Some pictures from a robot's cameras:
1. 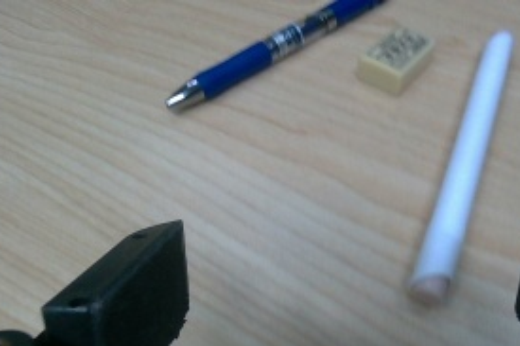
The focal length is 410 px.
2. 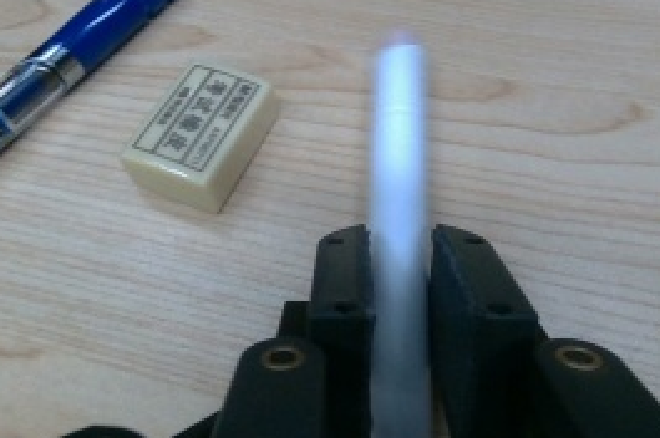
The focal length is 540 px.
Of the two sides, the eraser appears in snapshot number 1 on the right.
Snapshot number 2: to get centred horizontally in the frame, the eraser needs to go right.
